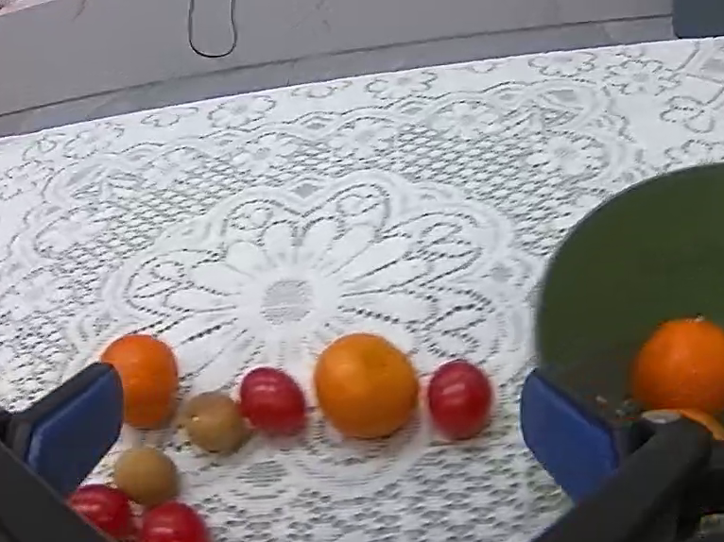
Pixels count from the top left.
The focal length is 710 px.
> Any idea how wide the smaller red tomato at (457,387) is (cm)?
2.6
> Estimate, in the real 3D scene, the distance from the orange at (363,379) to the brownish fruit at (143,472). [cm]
10.1
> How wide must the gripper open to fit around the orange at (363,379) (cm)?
4.5
